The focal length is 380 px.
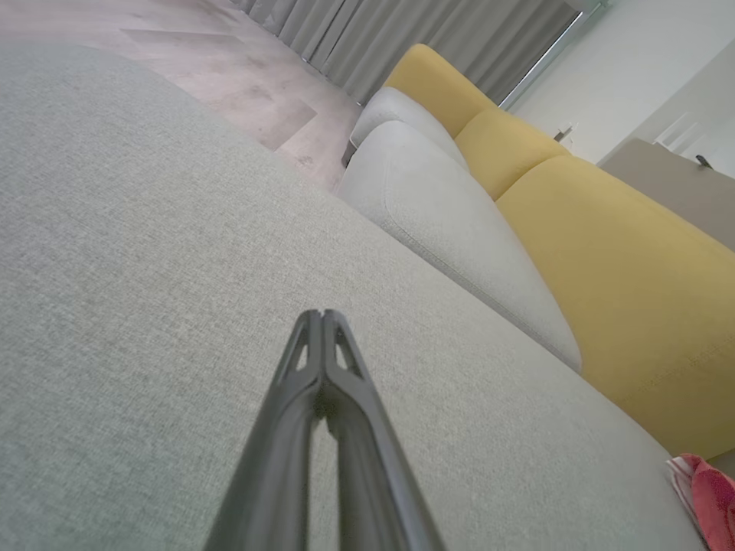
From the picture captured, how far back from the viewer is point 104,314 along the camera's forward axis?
0.494ft

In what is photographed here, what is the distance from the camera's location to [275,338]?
0.203 meters

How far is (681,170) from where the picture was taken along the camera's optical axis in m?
1.421

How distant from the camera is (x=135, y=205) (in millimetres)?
205

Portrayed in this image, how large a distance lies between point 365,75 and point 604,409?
345.7 centimetres

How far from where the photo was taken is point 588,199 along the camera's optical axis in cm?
122.0

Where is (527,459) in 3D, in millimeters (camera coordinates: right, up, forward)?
(117, -135, 282)

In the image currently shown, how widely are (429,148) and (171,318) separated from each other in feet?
4.030

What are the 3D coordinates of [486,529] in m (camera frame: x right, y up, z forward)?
(0.067, -0.144, 0.212)

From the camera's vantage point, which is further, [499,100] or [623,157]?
[499,100]

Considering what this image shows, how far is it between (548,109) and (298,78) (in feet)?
5.414

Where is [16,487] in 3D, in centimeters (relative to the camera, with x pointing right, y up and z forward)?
(-11.1, -6.8, 9.9)

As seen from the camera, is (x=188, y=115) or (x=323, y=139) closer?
(x=188, y=115)

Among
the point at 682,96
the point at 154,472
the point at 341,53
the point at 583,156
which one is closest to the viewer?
the point at 154,472

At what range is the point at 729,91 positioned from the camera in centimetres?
164.2

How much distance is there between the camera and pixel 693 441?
78.3cm

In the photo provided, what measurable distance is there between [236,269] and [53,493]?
140 mm

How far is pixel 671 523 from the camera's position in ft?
1.258

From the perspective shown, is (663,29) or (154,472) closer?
(154,472)

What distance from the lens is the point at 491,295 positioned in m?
0.692

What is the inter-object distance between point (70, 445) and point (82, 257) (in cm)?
8.9

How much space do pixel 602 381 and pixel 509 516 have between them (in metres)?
0.694

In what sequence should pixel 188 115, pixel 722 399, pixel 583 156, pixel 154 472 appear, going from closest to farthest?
pixel 154 472, pixel 188 115, pixel 722 399, pixel 583 156
